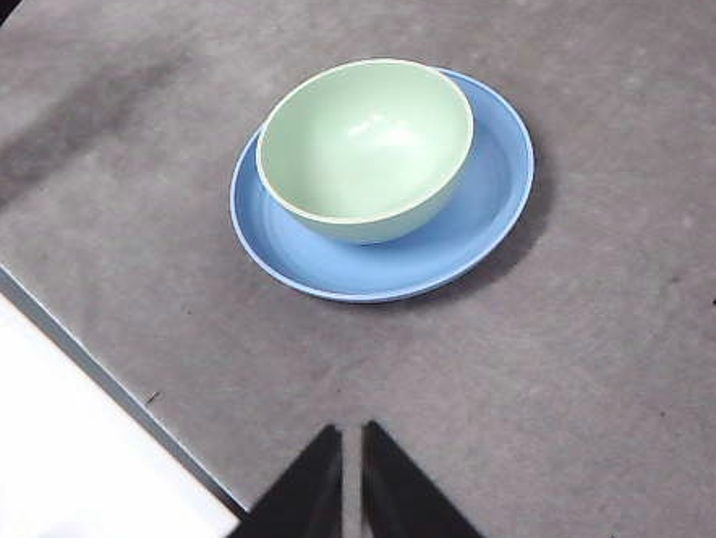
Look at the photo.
Q1. From this vantage point, how far off is the surface at (616, 525)? (Unit: centimeters) Format: JSON
A1. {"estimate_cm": 35.5}

Q2. Is it more than 20 cm from the camera to the surface at (545, 441)? Format: JSON
A2. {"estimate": true}

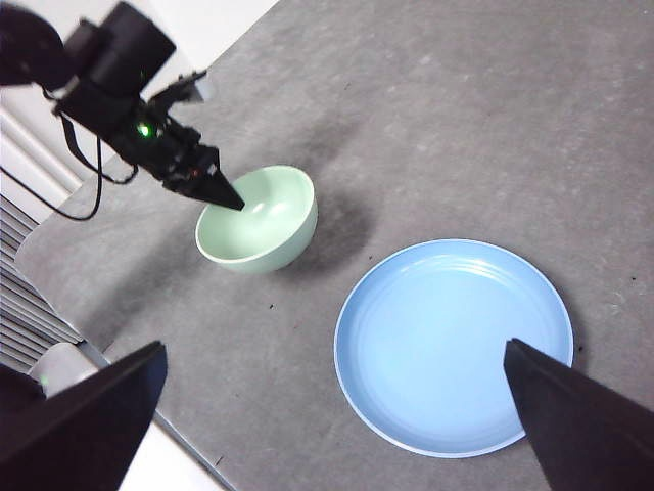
Q3. From this vantage point, how far off is the surface at (227, 56)? (Unit: centimeters) Format: JSON
A3. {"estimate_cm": 88.6}

Q4. Is it more than 90 cm from the camera to the surface at (213, 446)? Format: JSON
A4. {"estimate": false}

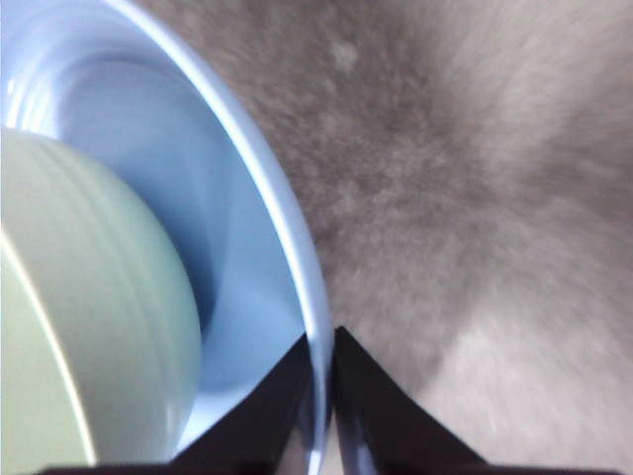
Q5. From this vantage point, how far off is the surface at (115, 42)? (Unit: centimeters) Format: JSON
A5. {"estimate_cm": 14.1}

Q6. Is it more than 20 cm from the camera to the surface at (131, 450)? Format: JSON
A6. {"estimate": false}

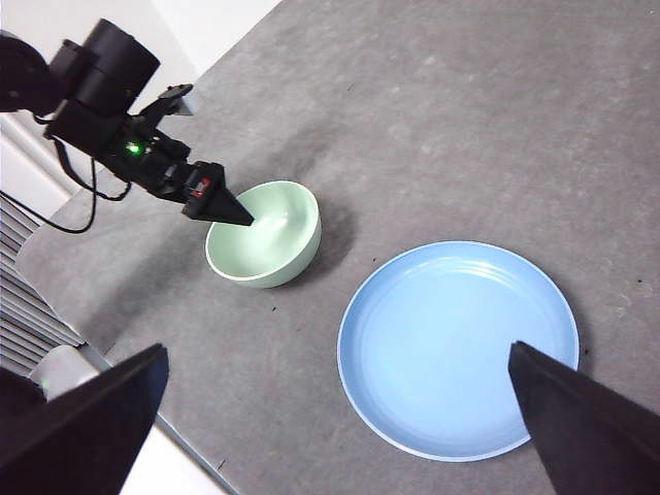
Q7. From this vantage point, how far off is the surface at (456, 392)? (Unit: centimeters) Format: JSON
A7. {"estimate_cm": 39.0}

Q8. Is it more than 80 cm from the camera to the surface at (471, 424)? Format: JSON
A8. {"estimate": false}

